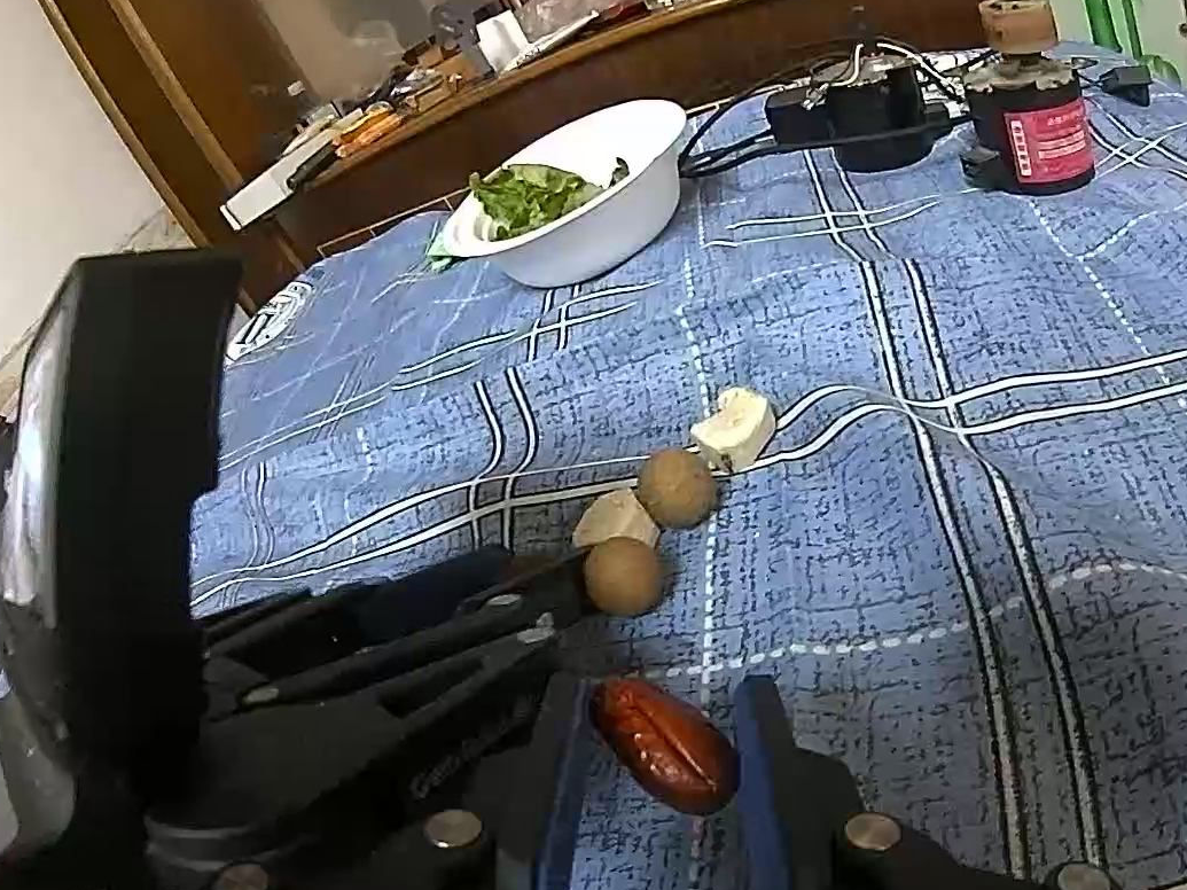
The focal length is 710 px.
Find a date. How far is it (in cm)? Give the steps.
Pixel: (666, 741)
Endpoints: (632, 775), (697, 710)
Span in pixels = √((697 − 632)² + (775 − 710)²) = 92 px
Actual span ≈ 1.5 cm
Depth = focal length × actual span ÷ span in pixels = 710 × 1.5 ÷ 92 = 11.6 cm
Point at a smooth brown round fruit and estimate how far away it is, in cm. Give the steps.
Pixel: (673, 483)
Endpoints: (650, 455), (701, 521)
Span in pixels = √((701 − 650)² + (521 − 455)²) = 83 px
Actual span ≈ 2.3 cm
Depth = focal length × actual span ÷ span in pixels = 710 × 2.3 ÷ 83 = 19.7 cm
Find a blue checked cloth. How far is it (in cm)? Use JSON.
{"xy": [1152, 535], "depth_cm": 13.5}
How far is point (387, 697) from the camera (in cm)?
11.8
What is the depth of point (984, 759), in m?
0.12
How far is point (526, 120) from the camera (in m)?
0.68
